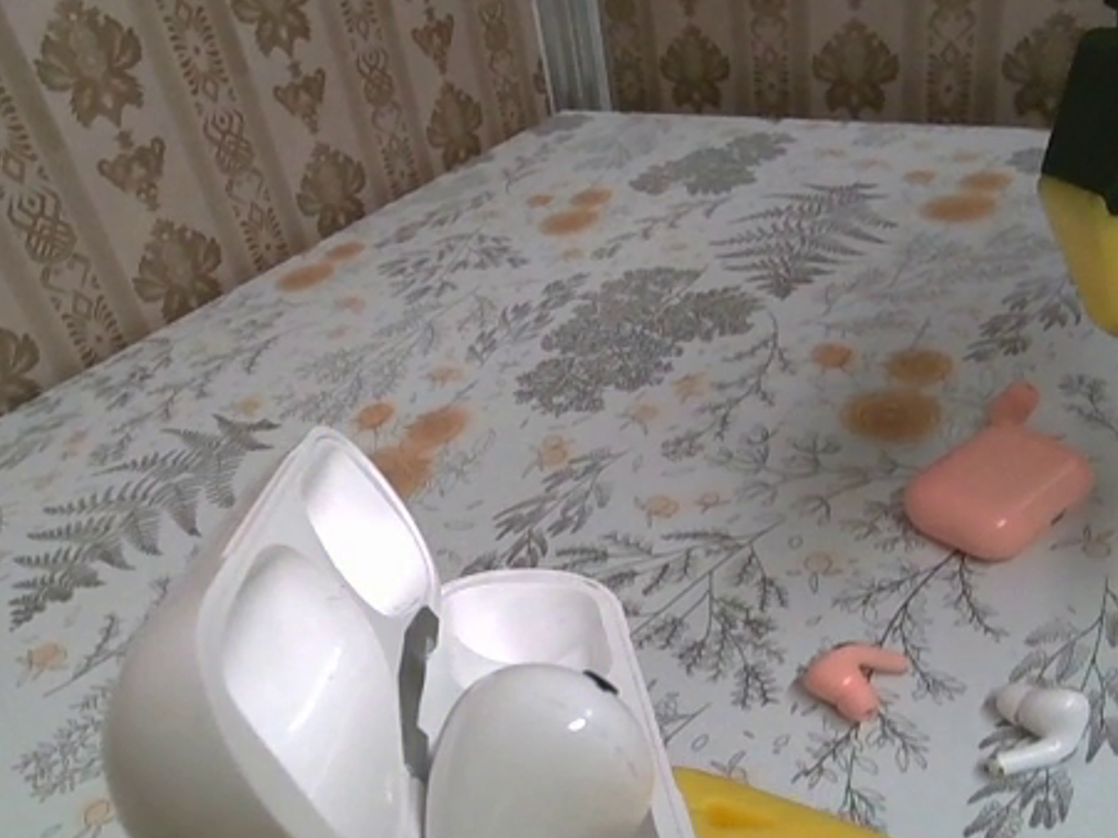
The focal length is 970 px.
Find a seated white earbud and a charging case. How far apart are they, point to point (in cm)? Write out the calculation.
Seated white earbud: at (544, 769), depth ≈ 6.1 cm
Charging case: at (296, 673), depth ≈ 6.5 cm
Gap in the image plane ≈ 1.7 cm
Depth gap = 6.5 − 6.1 = 0.4 cm
Distance = √(gap in the image plane² + depth gap²) = √(1.7² + 0.4²) = 1.7 cm
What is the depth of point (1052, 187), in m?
0.223
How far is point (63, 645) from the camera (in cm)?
38.0
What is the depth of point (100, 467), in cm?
49.3
